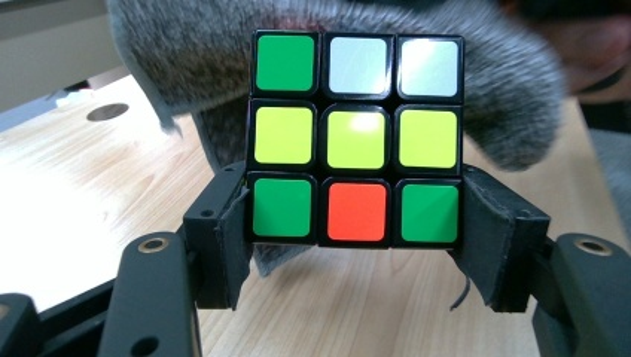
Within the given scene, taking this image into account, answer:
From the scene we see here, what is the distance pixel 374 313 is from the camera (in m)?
0.175

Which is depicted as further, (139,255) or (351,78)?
(351,78)

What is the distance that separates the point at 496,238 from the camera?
2.85 inches

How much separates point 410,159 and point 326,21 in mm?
60

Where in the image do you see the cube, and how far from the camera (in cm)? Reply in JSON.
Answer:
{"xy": [356, 137], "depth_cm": 8.7}

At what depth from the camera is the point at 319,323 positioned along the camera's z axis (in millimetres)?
172

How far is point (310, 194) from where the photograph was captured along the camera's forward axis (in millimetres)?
87

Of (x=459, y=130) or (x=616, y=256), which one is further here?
(x=459, y=130)

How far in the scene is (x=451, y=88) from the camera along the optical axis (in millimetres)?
85

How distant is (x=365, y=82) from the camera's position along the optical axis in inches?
3.41

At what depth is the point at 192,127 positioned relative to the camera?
35.6 centimetres

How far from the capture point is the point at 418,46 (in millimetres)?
85

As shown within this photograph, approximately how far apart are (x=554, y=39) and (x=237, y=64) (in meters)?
0.142

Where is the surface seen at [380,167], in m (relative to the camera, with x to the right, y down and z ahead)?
(0.018, -0.003, 0.087)

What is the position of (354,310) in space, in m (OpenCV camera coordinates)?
(0.022, 0.072, 0.177)

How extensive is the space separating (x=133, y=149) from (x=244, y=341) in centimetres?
24.5

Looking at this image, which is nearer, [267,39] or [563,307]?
[563,307]
